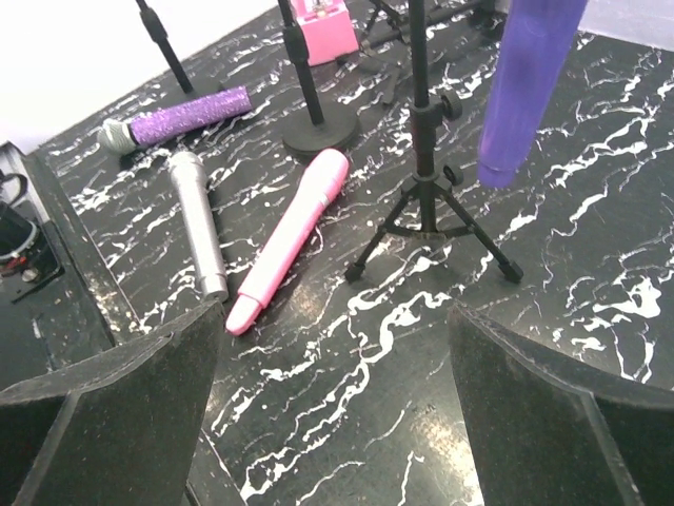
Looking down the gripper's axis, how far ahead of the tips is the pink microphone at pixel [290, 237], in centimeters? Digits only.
21.5
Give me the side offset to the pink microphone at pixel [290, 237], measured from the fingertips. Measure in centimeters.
left: 4.9
